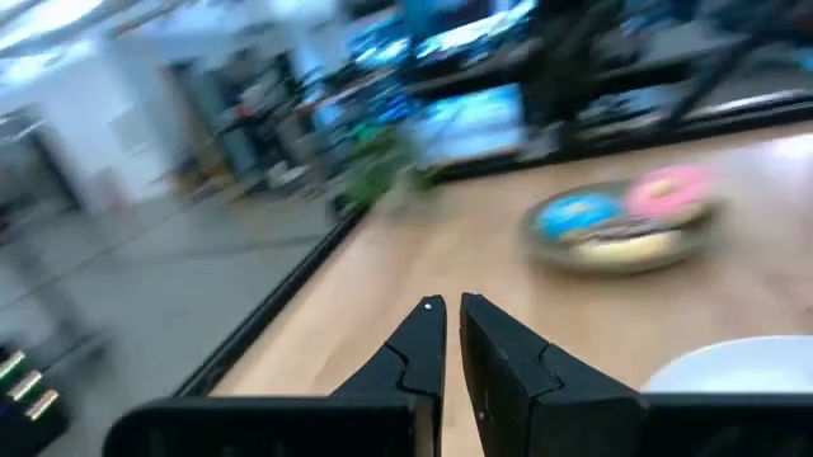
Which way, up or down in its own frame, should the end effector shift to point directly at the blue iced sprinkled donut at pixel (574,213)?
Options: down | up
down

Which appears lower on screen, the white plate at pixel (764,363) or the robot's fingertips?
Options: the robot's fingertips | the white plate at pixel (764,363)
the white plate at pixel (764,363)

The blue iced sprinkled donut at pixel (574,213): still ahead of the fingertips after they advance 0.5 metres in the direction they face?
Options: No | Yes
No

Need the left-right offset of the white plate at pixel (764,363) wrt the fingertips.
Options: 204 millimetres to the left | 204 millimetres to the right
204 millimetres to the right

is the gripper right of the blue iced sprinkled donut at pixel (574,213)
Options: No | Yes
No

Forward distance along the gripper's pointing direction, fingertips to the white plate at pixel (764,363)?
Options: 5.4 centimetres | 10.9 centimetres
10.9 centimetres

